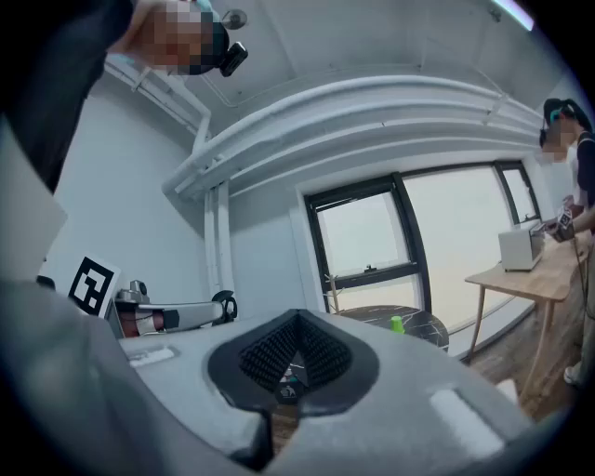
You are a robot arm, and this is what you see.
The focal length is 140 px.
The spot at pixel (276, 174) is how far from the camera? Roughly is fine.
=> around 124 cm
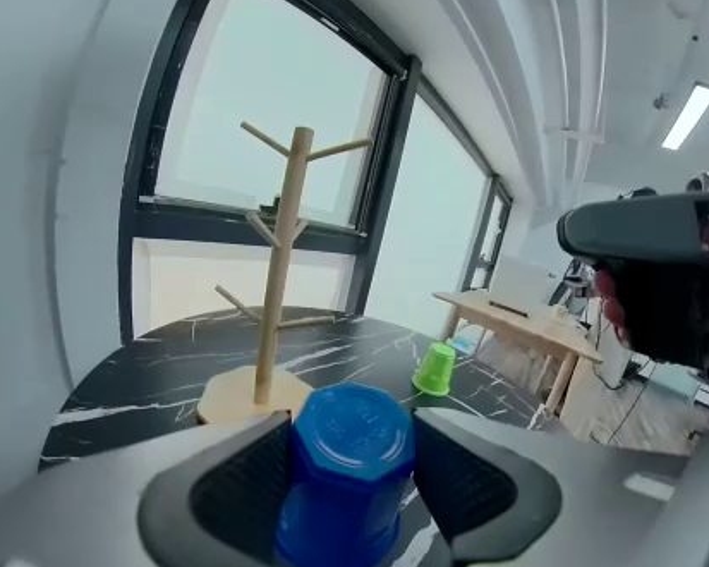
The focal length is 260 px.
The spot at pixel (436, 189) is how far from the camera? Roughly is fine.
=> around 160 cm
